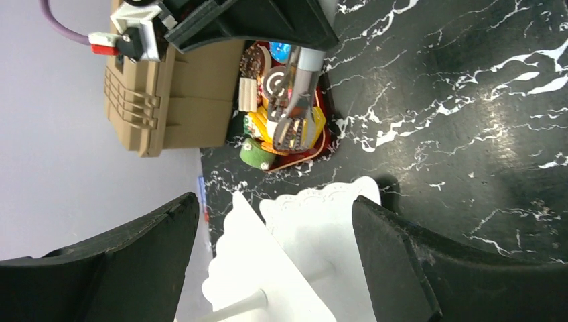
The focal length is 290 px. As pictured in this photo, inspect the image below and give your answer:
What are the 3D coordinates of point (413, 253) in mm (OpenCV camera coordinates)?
(38, 25, 81)

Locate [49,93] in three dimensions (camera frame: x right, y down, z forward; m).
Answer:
(-0.491, -0.150, 0.614)

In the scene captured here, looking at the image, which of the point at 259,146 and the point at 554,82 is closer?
the point at 554,82

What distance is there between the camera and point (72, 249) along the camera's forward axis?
0.253ft

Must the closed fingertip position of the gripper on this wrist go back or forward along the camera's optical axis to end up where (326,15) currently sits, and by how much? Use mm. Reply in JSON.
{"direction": "forward", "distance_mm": 75}

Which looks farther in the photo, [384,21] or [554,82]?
[384,21]

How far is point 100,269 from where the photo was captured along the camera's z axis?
0.068 metres

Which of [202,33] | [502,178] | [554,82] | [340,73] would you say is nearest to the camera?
[202,33]

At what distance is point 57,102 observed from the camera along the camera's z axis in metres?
0.620

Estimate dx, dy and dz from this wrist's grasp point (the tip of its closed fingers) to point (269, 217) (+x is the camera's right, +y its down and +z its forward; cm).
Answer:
(-1.4, 7.6, 36.3)

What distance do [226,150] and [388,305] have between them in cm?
59.2

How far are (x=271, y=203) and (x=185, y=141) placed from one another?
8.75 inches

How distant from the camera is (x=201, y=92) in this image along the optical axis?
0.561 metres

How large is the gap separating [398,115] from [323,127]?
4.20 inches

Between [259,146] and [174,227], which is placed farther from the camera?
[259,146]

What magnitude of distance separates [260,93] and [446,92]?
0.980 ft

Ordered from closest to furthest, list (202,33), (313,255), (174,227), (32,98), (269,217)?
(174,227) → (202,33) → (313,255) → (269,217) → (32,98)

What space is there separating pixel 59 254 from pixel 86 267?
2.0cm

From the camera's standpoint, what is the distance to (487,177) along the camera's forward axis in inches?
11.05

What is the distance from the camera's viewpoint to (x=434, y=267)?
7.0 centimetres

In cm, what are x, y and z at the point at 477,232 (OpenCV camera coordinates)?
(20.0, 6.9, 28.8)

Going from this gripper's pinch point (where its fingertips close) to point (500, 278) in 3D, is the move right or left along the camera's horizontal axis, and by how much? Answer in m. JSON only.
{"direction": "right", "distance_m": 0.041}

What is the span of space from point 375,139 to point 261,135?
19.8cm

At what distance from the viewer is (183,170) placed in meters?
0.761

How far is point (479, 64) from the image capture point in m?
0.283

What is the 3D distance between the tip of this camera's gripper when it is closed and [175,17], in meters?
0.148

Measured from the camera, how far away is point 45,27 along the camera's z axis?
2.051ft
